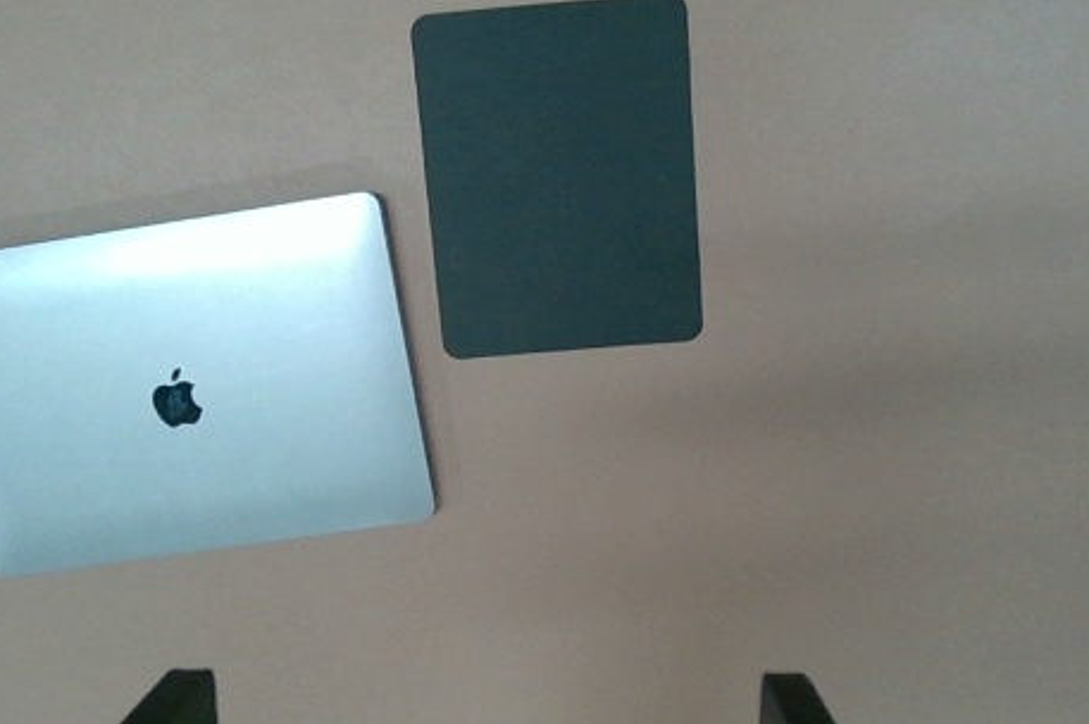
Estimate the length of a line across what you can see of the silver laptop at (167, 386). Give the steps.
Real span ≈ 21.1 cm
Opposite edges: (142, 227), (194, 549)
Span in pixels = sqrt((194 - 142)^2 + (549 - 227)^2) = 326 px
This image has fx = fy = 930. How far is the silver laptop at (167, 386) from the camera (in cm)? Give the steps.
Distance from the camera = focal length * real span / span in pixels = 930 * 21.1 / 326 = 60.2 cm
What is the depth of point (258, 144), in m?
0.562
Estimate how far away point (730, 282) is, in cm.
57.8
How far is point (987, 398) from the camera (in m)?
0.594
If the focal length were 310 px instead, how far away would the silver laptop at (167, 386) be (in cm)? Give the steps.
Distance from the camera = focal length * real span / span in pixels = 310 * 21.1 / 326 = 20.1 cm
